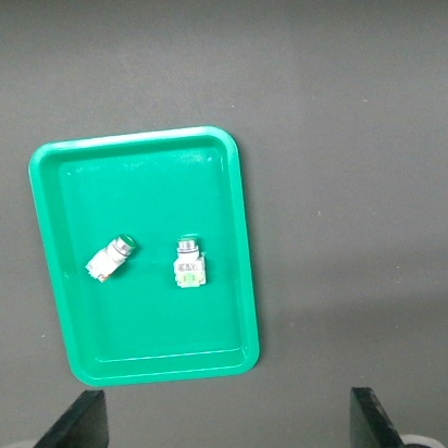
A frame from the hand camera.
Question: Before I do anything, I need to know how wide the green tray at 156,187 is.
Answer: 26.3 cm

